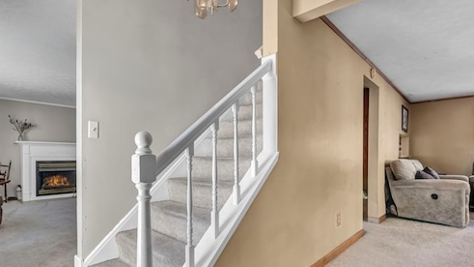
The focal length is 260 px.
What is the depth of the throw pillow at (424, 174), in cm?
413.5
